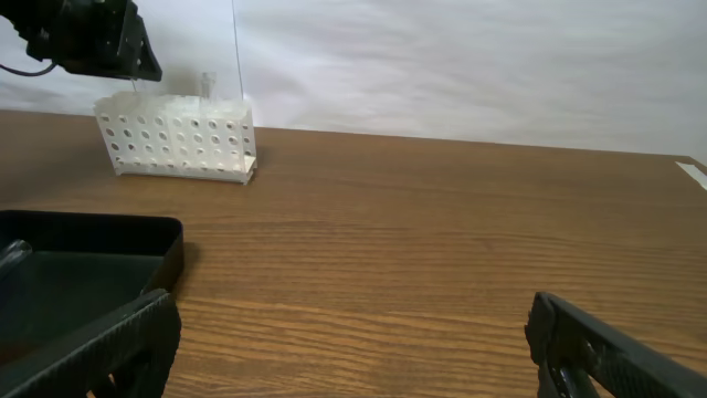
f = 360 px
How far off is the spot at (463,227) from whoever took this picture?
16.6 inches
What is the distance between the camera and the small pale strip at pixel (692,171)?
22.6 inches
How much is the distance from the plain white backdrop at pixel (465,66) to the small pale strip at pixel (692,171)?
15.8 inches
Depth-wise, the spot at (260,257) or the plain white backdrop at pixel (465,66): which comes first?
The spot at (260,257)
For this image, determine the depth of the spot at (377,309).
12.4 inches
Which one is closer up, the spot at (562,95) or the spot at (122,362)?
The spot at (122,362)
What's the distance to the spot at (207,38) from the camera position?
22.0 inches
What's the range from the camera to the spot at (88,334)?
2.9 inches
